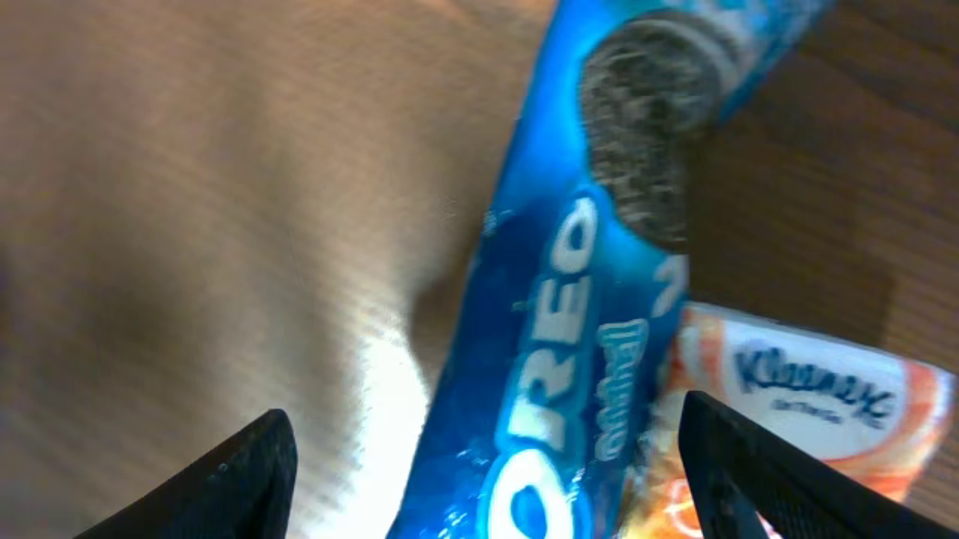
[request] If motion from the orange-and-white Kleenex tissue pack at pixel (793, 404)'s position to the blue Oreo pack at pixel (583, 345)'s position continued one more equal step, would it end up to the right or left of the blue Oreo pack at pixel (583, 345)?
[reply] left
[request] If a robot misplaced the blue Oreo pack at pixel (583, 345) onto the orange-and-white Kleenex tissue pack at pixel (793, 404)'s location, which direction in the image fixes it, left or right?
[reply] left
